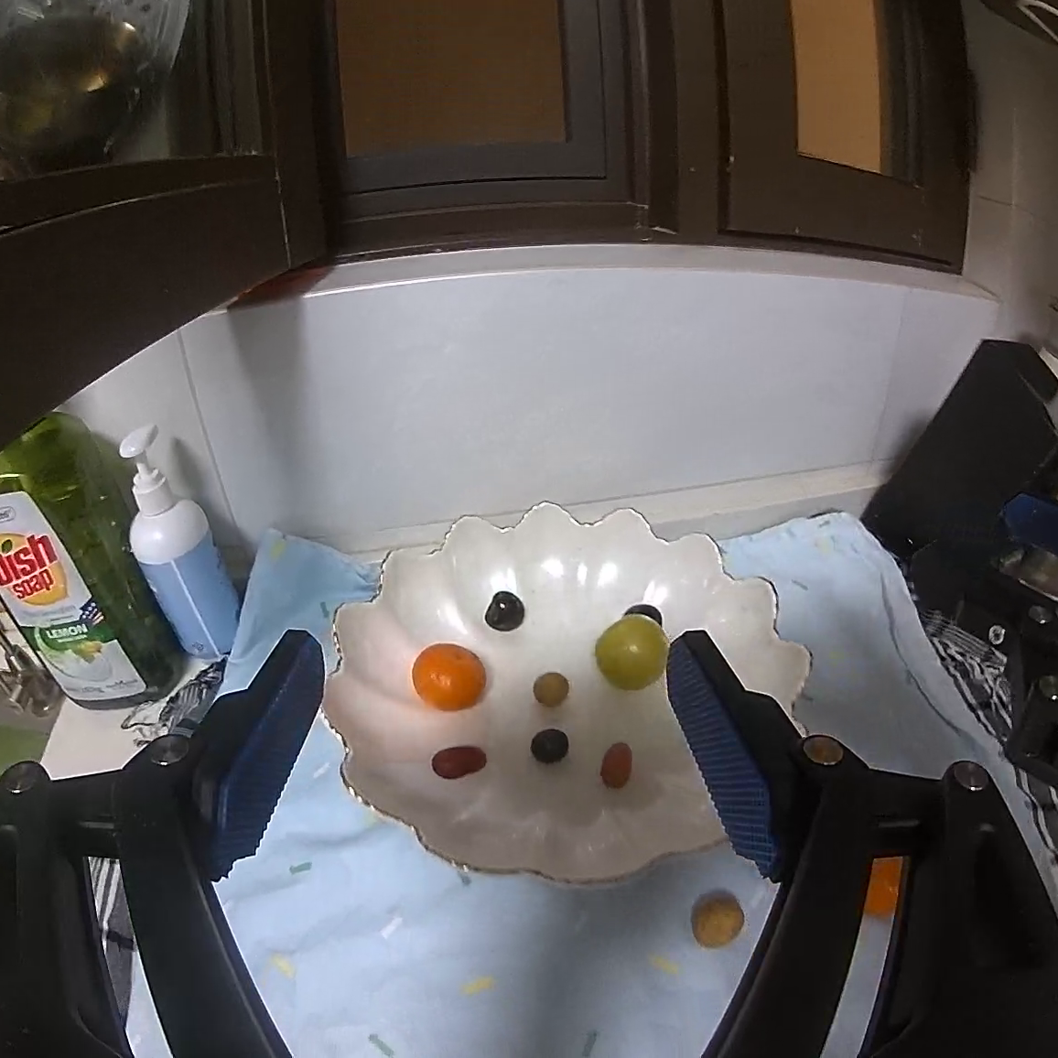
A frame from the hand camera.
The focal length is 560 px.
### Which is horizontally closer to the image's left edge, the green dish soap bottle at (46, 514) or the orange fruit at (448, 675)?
The green dish soap bottle

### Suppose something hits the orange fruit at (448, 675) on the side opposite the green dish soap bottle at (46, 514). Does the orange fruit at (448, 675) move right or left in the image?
Left

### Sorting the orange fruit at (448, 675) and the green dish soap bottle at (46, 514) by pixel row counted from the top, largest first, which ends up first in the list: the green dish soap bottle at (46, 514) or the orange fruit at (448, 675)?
The orange fruit

